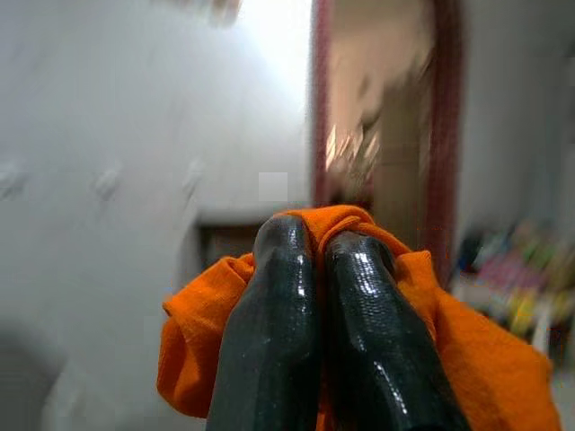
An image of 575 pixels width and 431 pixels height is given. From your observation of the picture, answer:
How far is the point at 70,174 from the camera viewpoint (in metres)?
0.902

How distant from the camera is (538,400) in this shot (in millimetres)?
79

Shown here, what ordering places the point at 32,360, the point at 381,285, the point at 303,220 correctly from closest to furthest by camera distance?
the point at 381,285 < the point at 303,220 < the point at 32,360

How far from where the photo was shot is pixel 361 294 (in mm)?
65

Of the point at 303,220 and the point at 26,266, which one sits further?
the point at 26,266

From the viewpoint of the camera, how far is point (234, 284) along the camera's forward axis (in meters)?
0.096

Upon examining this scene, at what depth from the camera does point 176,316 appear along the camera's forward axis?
0.299 feet

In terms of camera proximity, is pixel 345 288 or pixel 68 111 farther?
pixel 68 111

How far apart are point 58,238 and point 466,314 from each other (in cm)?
101.1

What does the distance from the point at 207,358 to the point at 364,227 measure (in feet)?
0.162

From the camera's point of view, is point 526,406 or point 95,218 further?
point 95,218

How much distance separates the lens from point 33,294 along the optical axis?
34.31 inches

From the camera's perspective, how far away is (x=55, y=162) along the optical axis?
2.911 feet

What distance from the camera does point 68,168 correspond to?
900mm

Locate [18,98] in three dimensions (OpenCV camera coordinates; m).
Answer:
(-0.633, -0.278, 0.848)

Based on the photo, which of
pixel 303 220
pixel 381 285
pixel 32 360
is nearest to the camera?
pixel 381 285

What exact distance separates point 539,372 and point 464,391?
0.019 meters

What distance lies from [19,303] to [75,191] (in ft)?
0.943

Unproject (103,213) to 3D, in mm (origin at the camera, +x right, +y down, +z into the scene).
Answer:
(-484, -13, 942)

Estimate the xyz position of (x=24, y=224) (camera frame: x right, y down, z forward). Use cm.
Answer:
(-62.8, 1.5, 86.0)

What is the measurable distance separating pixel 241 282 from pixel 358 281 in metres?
0.038

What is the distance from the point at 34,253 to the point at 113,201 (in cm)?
21.2

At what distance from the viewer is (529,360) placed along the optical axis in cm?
8.5
